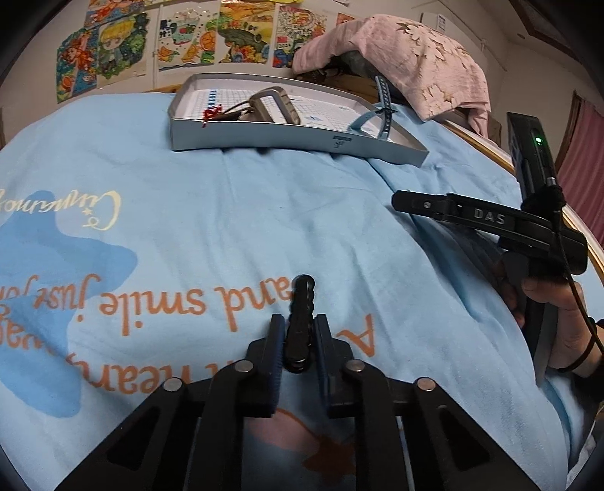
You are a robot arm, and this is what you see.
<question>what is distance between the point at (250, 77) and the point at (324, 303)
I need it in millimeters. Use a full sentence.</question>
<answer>Between the point at (250, 77) and the point at (324, 303), the distance is 435 mm.</answer>
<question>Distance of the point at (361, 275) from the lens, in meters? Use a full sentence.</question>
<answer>From where the picture was taken, the point at (361, 275) is about 0.124 m away.</answer>
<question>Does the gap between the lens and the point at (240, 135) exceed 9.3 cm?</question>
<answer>yes</answer>
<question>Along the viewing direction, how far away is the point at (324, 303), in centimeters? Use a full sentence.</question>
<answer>The point at (324, 303) sits 11.6 cm from the camera.</answer>
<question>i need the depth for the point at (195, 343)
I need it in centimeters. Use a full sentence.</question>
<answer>Seen from the camera, the point at (195, 343) lies at a depth of 8.8 cm.</answer>
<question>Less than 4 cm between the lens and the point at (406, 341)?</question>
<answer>no</answer>
